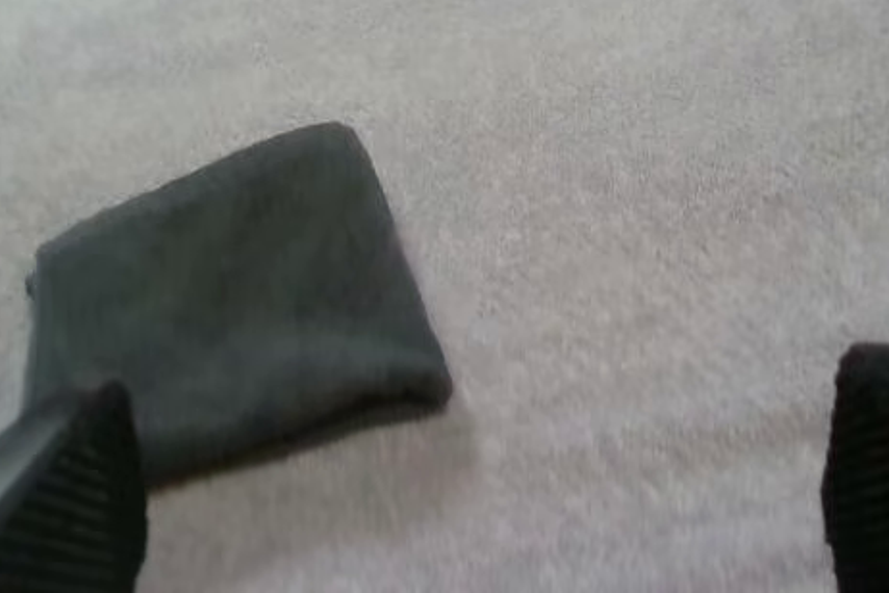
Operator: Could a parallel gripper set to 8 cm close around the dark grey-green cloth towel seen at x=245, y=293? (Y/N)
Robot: N
